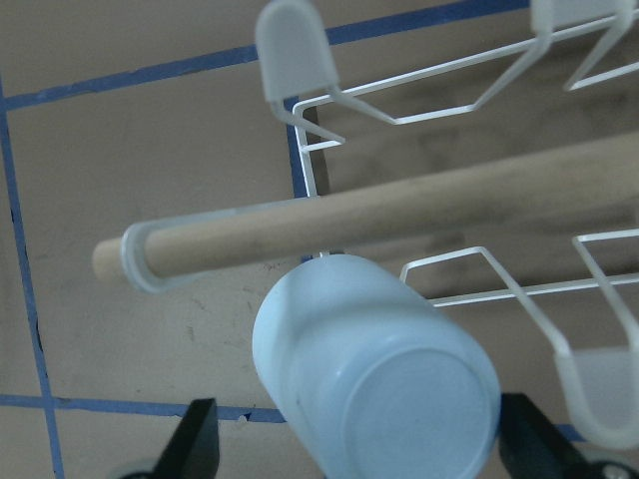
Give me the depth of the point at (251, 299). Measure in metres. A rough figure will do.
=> 0.31 metres
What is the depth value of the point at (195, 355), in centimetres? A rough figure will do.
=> 33 centimetres
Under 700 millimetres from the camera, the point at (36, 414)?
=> yes
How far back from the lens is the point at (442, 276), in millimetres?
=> 271 millimetres
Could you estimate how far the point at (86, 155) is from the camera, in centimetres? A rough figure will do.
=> 34 centimetres
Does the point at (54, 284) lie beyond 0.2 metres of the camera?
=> yes
